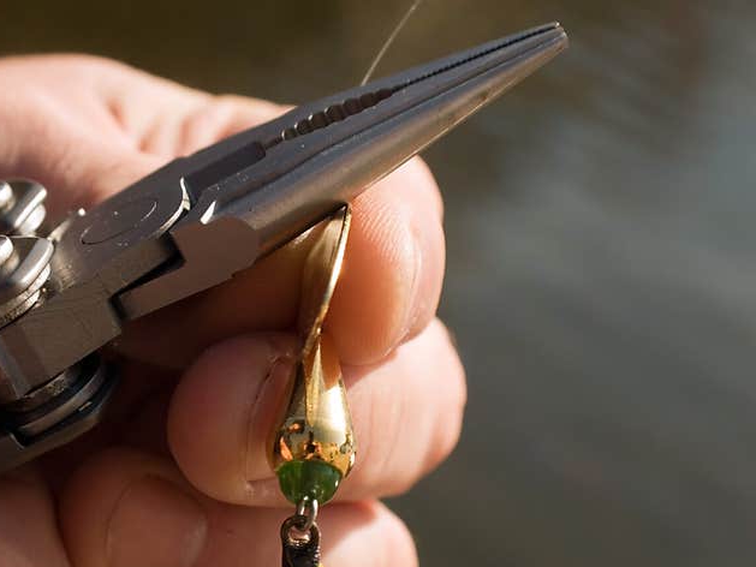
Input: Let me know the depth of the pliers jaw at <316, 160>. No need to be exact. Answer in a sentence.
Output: I'd estimate 172 millimeters.
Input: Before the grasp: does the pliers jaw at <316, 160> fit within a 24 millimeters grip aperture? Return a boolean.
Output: True
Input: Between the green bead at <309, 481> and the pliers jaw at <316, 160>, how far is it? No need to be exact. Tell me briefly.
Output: 33 millimeters or so.
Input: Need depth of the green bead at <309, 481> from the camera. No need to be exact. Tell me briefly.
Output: Maybe 172 millimeters.
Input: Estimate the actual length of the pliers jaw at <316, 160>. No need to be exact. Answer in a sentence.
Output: I'd put the pliers jaw at <316, 160> at 53 millimeters.
